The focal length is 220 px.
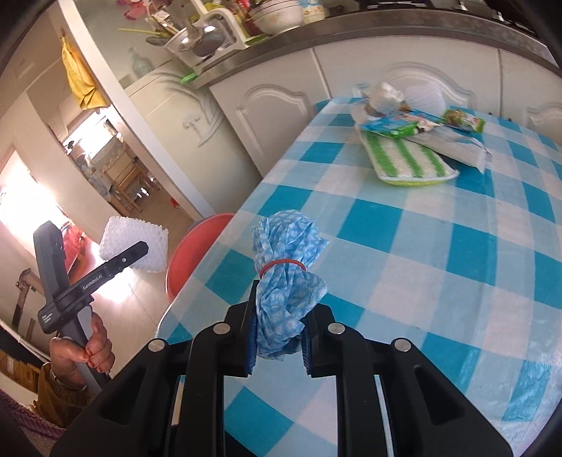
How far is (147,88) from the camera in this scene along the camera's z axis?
494 millimetres

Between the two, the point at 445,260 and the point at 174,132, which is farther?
the point at 174,132

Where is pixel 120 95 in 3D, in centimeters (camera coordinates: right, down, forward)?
(-48.3, -41.0, 40.8)

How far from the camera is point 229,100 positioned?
0.602 metres

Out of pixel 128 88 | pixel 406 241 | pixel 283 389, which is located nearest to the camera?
pixel 283 389

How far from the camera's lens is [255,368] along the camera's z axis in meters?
0.161

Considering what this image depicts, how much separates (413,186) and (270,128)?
540 mm

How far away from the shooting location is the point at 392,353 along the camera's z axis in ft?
0.200

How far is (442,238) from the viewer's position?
0.164 m

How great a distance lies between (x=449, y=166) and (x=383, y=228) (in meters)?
0.111

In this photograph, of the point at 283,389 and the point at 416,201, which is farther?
the point at 416,201

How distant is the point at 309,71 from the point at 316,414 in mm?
593

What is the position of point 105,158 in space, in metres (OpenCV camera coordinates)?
(-1.883, -0.796, 1.618)

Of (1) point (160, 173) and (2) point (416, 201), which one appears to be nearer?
(2) point (416, 201)

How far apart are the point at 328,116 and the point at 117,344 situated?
5.795 ft

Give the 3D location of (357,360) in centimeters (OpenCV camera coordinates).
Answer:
(2.4, 4.2, 5.9)

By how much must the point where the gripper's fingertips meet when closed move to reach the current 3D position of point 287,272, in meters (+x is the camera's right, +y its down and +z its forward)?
(0.001, -0.017, -0.024)

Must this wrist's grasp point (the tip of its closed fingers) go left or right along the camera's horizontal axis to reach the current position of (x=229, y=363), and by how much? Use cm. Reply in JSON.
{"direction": "left", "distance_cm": 2.0}

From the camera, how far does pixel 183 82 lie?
53.6cm

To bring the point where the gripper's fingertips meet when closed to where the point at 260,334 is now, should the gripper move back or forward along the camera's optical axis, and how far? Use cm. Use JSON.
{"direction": "back", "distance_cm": 4.1}

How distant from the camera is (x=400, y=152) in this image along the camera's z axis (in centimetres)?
21.5

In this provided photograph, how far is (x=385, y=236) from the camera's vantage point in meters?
0.192

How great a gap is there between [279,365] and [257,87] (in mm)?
638

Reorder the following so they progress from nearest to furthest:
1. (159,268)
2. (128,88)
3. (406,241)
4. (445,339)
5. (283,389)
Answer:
(445,339), (283,389), (406,241), (159,268), (128,88)

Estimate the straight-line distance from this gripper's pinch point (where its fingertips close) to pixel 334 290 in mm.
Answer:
69

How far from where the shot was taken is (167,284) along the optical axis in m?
0.383

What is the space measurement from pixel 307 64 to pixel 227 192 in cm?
60.7
